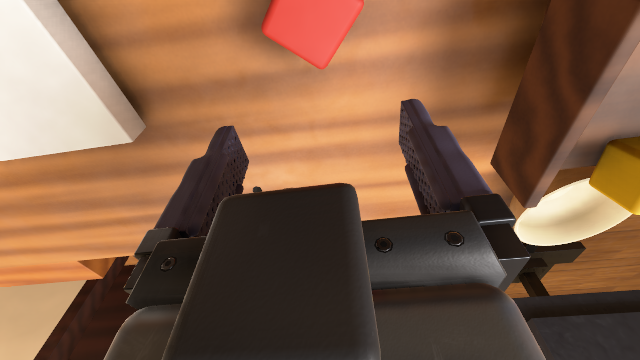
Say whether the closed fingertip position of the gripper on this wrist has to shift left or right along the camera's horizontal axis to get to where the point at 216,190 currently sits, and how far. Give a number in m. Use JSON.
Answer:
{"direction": "left", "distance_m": 0.047}

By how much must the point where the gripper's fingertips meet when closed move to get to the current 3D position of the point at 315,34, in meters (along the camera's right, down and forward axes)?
(-0.002, -0.065, 0.010)

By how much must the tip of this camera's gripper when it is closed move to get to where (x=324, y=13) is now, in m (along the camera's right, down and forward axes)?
(0.004, -0.074, 0.003)

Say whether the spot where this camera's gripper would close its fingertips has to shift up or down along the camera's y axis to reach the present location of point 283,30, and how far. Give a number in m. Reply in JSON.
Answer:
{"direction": "up", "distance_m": 0.067}

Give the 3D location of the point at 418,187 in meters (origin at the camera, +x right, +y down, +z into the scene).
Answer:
(0.047, 0.004, 0.124)

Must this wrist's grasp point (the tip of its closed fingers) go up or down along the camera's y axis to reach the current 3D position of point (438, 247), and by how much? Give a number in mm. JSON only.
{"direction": "down", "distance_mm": 45}

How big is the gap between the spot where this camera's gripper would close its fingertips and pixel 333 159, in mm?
145

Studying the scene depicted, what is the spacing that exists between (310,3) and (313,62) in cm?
3.4

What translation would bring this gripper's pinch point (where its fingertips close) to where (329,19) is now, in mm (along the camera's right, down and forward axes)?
(7, -71, 5)

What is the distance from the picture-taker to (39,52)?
186 millimetres

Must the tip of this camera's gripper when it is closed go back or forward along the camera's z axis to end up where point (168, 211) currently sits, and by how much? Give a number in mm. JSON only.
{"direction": "back", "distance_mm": 51}

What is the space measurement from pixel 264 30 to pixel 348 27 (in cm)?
5.3

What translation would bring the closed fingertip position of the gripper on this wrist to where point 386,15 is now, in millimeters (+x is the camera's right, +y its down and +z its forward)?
(53, -100, 47)

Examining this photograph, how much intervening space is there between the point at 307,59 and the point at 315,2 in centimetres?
3.3

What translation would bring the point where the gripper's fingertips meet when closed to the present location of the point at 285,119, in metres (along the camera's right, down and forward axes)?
(-0.034, -0.034, 0.108)

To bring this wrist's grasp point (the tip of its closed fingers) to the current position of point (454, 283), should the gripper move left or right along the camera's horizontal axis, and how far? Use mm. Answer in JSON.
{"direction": "right", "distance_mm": 32}

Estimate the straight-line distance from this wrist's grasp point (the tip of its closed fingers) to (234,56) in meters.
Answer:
0.125

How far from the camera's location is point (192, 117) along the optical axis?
0.859 feet

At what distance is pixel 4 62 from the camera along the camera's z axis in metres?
0.190

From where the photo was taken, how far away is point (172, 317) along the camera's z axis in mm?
63
